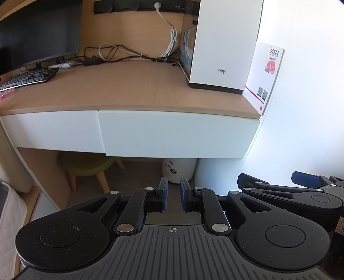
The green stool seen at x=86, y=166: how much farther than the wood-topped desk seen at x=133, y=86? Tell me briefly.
Roughly 0.343m farther from the camera.
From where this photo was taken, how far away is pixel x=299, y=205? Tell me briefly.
That's 0.083m.
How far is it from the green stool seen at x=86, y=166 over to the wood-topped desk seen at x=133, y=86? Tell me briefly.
approx 0.600m
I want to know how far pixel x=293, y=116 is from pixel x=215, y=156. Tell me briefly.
Close to 0.286m.
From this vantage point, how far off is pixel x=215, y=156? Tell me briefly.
0.522m from the camera.
